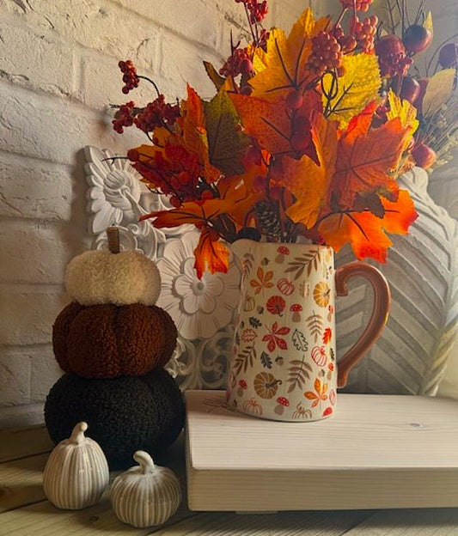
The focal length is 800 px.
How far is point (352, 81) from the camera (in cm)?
83.1
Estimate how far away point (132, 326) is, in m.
0.881
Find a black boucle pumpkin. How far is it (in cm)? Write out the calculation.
Position in the image: (119, 412)
Edge pixels: (45, 407), (184, 417)
Size in the image = √((184 - 45)² + (417 - 407)²) = 139 px
Real size ≈ 15.3 cm
Depth = focal length × real size / size in the image = 800 × 15.3 / 139 = 88.1 cm
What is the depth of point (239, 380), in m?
0.932
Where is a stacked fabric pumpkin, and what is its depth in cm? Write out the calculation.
Position in the image: (115, 356)
Edge pixels: (108, 229), (122, 466)
Size in the image = √((122 - 108)² + (466 - 229)²) = 237 px
Real size ≈ 26.4 cm
Depth = focal length × real size / size in the image = 800 × 26.4 / 237 = 89.1 cm
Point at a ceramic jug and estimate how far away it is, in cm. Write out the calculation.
Position in the image: (294, 330)
Edge pixels: (278, 419), (309, 246)
Size in the image = √((309 - 278)² + (419 - 246)²) = 176 px
Real size ≈ 20.1 cm
Depth = focal length × real size / size in the image = 800 × 20.1 / 176 = 91.4 cm
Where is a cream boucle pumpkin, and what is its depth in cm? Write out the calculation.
Position in the image: (112, 278)
Edge pixels: (65, 277), (160, 281)
Size in the image = √((160 - 65)² + (281 - 277)²) = 95 px
Real size ≈ 10.8 cm
Depth = focal length × real size / size in the image = 800 × 10.8 / 95 = 90.9 cm
